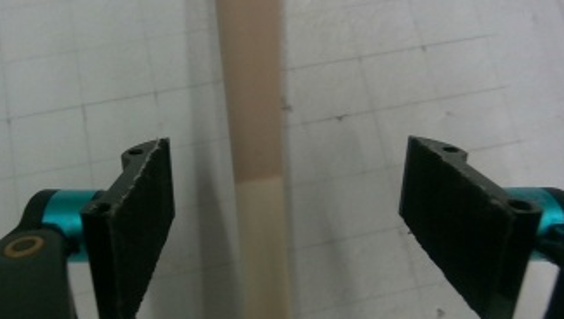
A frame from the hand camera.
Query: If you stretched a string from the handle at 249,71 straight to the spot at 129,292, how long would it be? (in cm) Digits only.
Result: 7.9
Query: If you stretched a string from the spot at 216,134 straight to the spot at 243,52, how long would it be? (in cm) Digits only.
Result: 2.9
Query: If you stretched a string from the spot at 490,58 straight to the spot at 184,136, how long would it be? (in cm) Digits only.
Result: 10.7
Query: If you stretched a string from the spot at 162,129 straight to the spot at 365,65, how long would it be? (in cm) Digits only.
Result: 7.0
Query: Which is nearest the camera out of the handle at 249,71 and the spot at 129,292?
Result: spot at 129,292
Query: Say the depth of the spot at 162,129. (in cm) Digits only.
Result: 11.7
